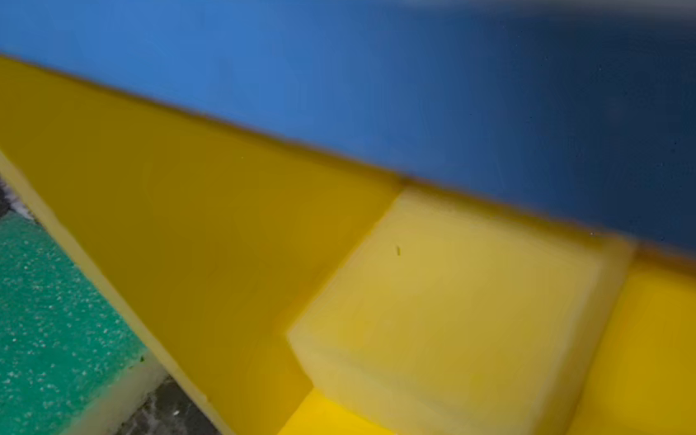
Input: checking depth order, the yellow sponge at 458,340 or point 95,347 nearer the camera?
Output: The yellow sponge at 458,340
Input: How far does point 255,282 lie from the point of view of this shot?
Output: 0.148 m
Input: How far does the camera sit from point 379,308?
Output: 0.150 m
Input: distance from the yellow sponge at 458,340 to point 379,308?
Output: 0.024 m
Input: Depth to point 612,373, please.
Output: 0.145 m
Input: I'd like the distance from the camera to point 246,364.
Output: 0.153 m
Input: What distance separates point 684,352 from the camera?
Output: 0.140 m
